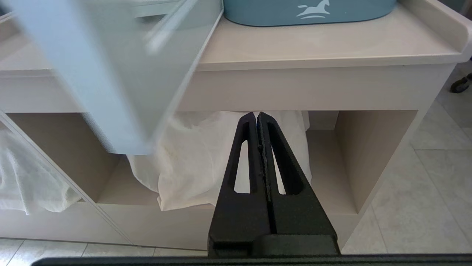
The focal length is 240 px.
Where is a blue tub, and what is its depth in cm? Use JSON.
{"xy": [258, 14], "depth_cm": 42.2}
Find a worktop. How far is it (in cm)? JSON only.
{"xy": [331, 47], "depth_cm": 36.2}
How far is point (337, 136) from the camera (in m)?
0.867
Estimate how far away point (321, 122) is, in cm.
90.3
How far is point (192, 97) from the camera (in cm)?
41.8
